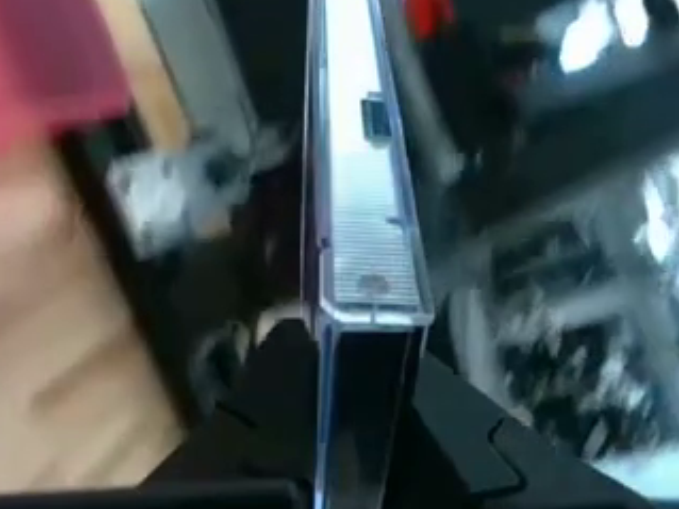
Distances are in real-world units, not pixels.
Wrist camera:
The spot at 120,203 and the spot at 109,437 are 5 inches apart.
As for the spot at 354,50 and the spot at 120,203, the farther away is the spot at 120,203.
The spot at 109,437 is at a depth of 13 inches.
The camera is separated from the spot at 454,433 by 3 inches.
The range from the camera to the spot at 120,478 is 13 inches.
